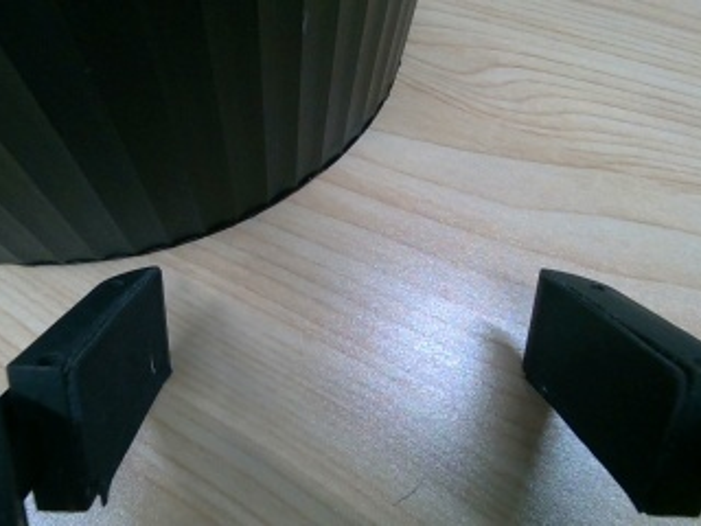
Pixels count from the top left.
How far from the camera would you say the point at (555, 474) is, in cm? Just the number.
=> 9.5
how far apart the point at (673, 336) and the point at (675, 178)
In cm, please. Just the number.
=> 8.4
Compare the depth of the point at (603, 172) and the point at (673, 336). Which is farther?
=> point at (603, 172)
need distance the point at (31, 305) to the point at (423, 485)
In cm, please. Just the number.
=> 9.2
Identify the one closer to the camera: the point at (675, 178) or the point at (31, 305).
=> point at (31, 305)
